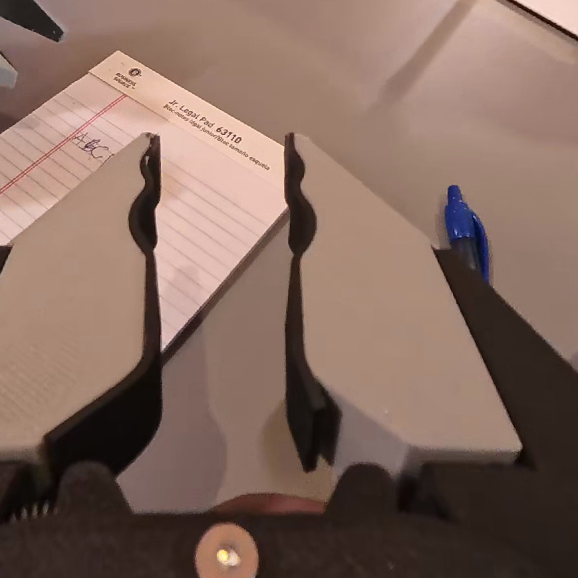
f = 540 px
**Question:** Quick one: depth of point (180, 435) (cm)? Roughly is fine. Spell it out.
**Answer:** Nineteen centimetres.

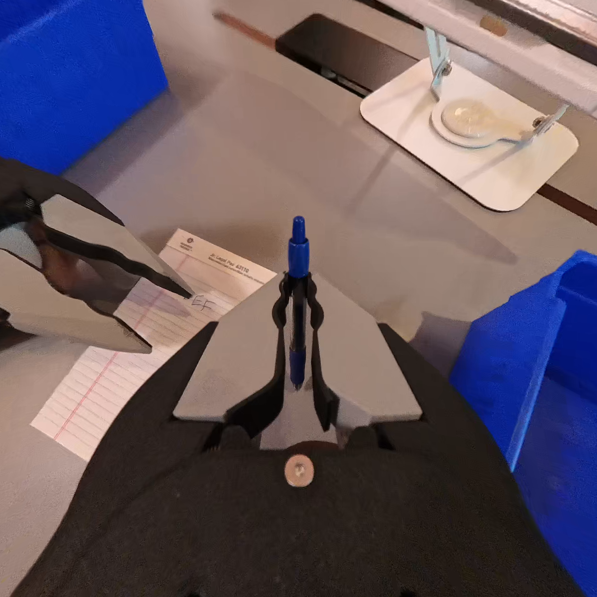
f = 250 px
**Question:** Quick one: depth of point (138, 243) (cm)? Roughly is fine. Spell it out.
**Answer:** Seventeen centimetres.

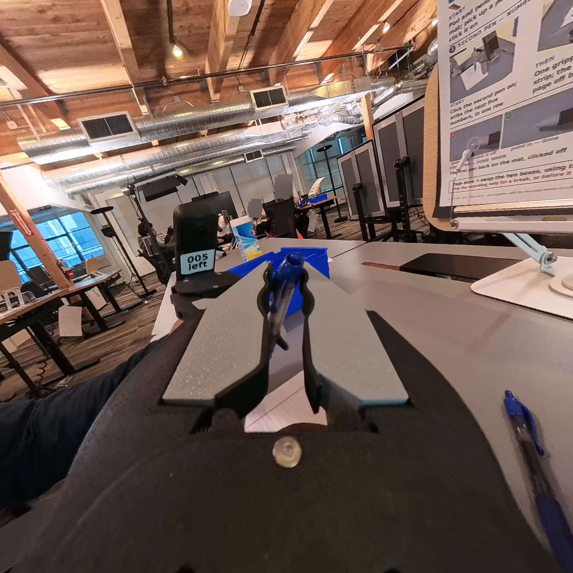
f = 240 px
**Question:** Quick one: depth of point (199, 37) (cm)? Roughly is fine. Spell it out.
**Answer:** Three hundred forty centimetres.

